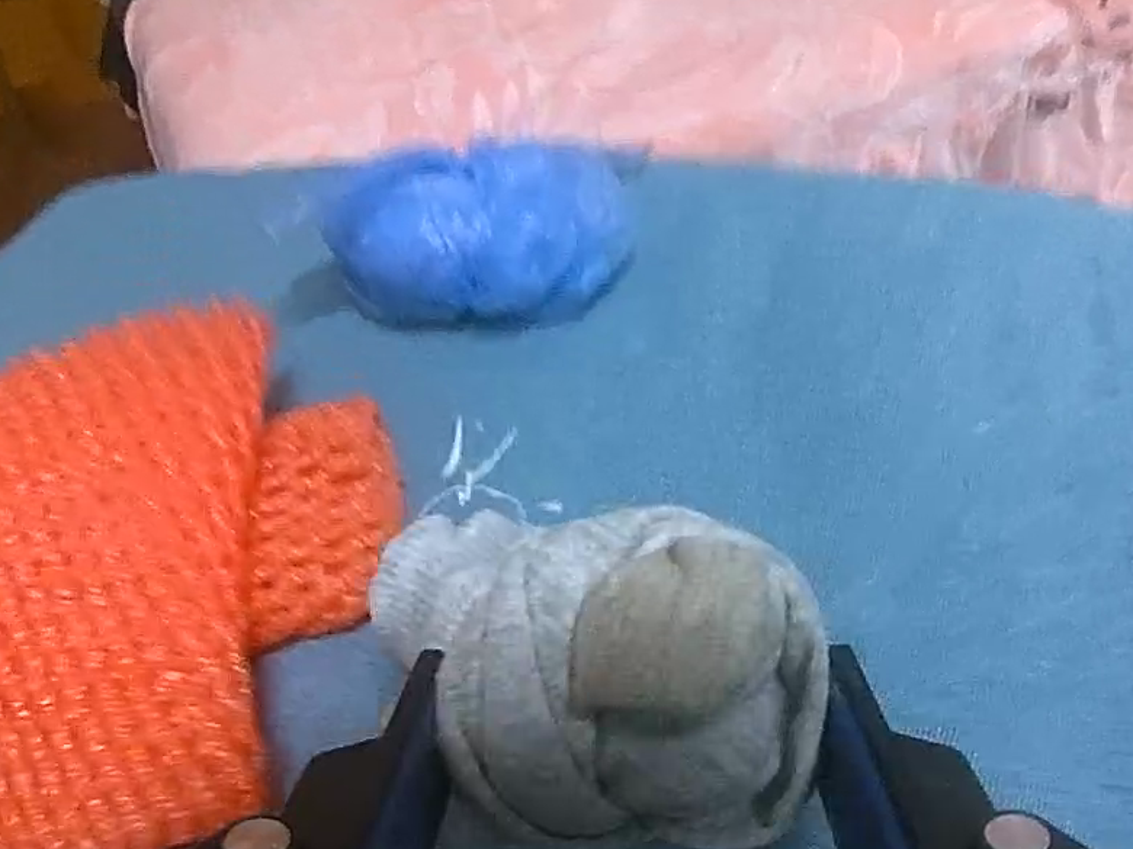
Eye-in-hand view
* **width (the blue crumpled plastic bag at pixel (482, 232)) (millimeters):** 51
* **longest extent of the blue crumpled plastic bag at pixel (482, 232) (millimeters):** 93
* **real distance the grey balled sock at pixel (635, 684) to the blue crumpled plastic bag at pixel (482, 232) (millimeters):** 168
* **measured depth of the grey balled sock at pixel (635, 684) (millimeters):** 95
